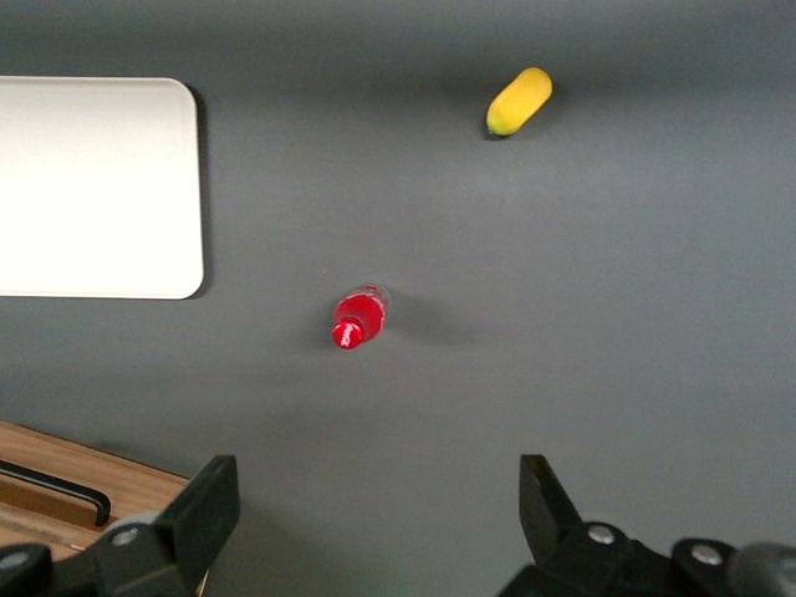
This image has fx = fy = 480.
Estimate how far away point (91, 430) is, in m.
0.637
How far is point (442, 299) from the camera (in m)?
0.612
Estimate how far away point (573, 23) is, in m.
0.567
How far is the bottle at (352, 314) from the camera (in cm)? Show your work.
Physical size ≈ 5.1 cm
Endpoints: (335, 310), (383, 322)
Size in the image = √((383 - 335)² + (322 - 310)²) = 49 px
Depth = focal length · physical size / size in the image = 480 · 5.1 / 49 = 50.0 cm
